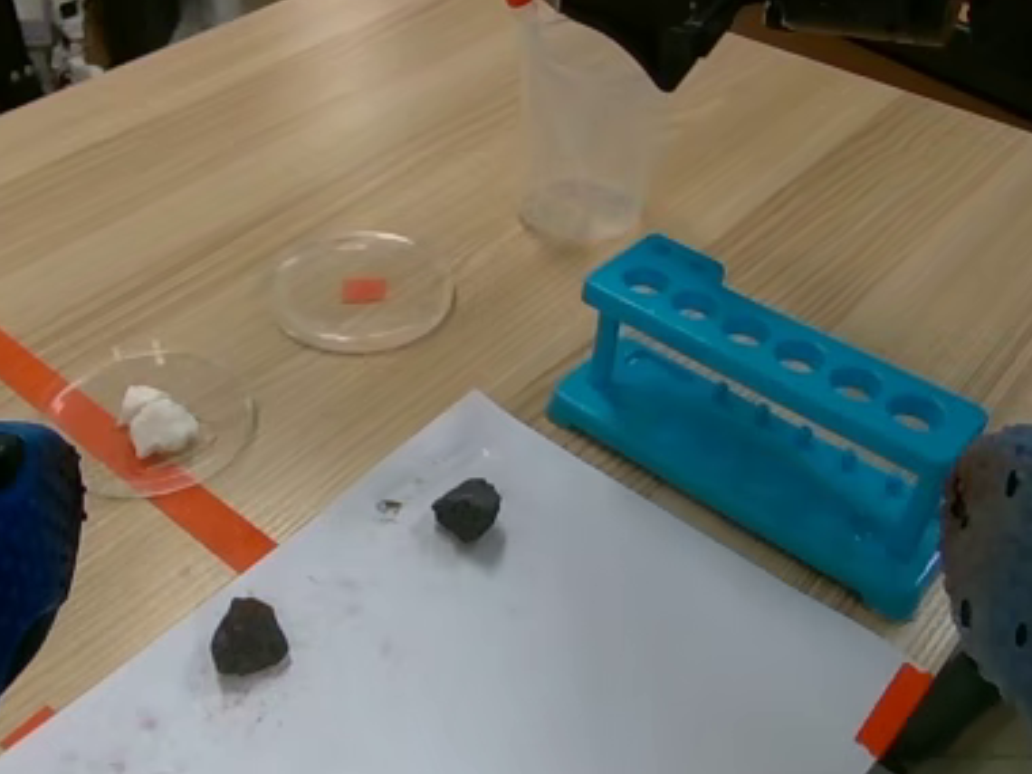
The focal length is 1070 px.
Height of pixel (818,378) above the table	76 millimetres
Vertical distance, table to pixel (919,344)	0 millimetres
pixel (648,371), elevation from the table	20 millimetres
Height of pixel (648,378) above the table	21 millimetres
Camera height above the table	316 millimetres
